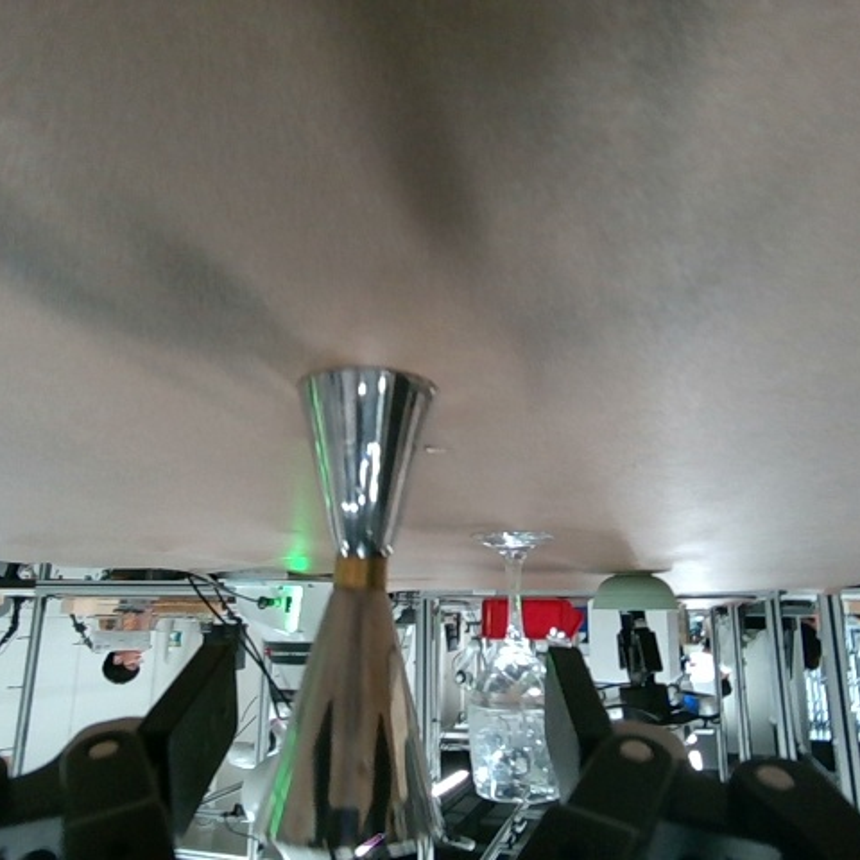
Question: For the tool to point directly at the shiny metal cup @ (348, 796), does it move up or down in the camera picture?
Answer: Down.

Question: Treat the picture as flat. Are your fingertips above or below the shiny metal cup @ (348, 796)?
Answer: Above.

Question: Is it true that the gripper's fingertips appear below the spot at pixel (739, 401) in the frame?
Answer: Yes.

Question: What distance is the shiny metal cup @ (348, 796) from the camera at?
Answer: 0.156 metres.

